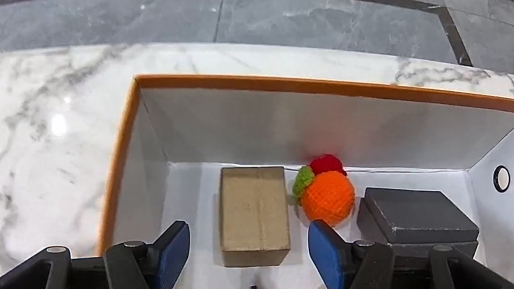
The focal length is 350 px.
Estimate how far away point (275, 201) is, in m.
0.229
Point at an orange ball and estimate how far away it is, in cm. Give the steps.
Position in the image: (327, 198)
Opposite edges: (310, 184), (349, 214)
Apparent span = sqrt((349 - 310)^2 + (214 - 184)^2) = 49 px
True span ≈ 3.7 cm
Distance = focal length * true span / apparent span = 350 * 3.7 / 49 = 26.4 cm
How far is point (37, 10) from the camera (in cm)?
104.3
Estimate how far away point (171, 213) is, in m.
0.283
